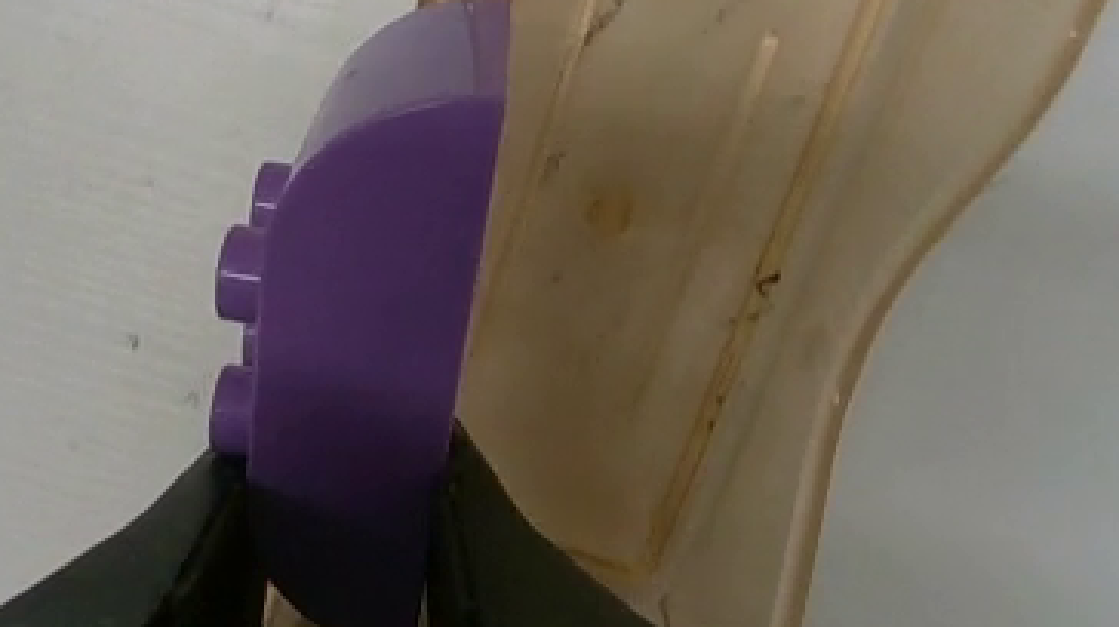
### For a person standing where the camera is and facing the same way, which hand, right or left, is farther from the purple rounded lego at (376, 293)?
Right

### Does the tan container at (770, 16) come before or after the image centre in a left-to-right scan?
After

